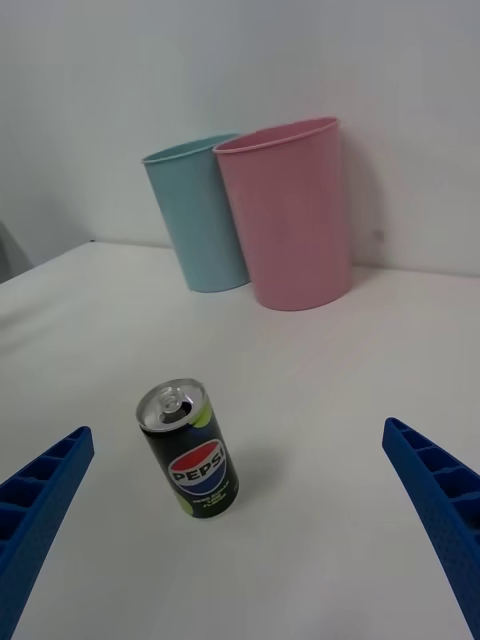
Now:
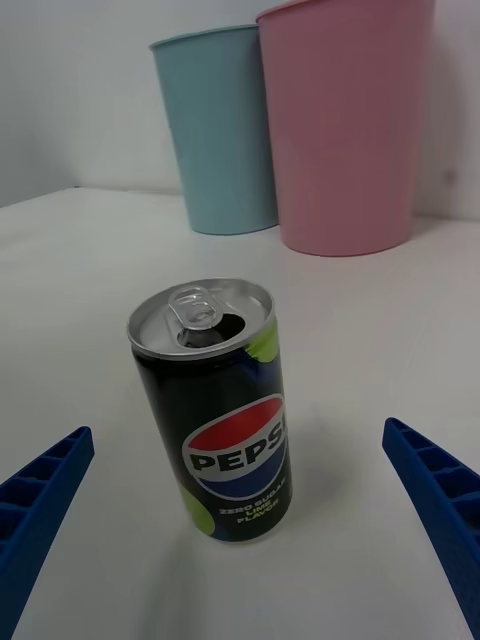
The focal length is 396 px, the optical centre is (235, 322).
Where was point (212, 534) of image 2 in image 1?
[192, 514]
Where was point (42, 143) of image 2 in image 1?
[59, 205]
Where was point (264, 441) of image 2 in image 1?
[209, 463]
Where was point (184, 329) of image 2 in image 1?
[163, 412]
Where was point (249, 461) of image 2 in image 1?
[202, 474]
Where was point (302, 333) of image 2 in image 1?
[259, 380]
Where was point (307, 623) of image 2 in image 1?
[239, 555]
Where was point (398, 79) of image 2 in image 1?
[316, 189]
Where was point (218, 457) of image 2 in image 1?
[186, 473]
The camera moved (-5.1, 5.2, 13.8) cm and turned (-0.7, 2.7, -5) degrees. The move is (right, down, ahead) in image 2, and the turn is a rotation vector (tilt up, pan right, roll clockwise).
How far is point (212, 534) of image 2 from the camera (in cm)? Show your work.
Match in image 1: (192, 514)
Lens distortion: small
Corrected for the turn = (192, 514) rotated by (0.7, -2.7, 5) degrees = (157, 504)
Disparity in x = 157 - 212 = -55 px
Pixels from centre = 157 - 235 = -78 px
Depth = (focal length * move right - pixels from centre * move ahead) / disparity = (396 * (-5.1) - (-78) * 13.8) / (-55) = (-2019.6 - (-1076.4)) / (-55) = -943.2 / (-55) = 17.1 cm
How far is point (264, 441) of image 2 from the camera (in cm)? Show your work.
Match in image 1: (209, 463)
Lens distortion: small
Corrected for the turn = (209, 463) rotated by (0.7, -2.7, 5) degrees = (178, 455)
Disparity in x = 178 - 264 = -86 px
Pixels from centre = 178 - 235 = -57 px
Depth = (focal length * move right - pixels from centre * move ahead) / disparity = (396 * (-5.1) - (-57) * 13.8) / (-86) = (-2019.6 - (-786.6)) / (-86) = -1233 / (-86) = 14.3 cm
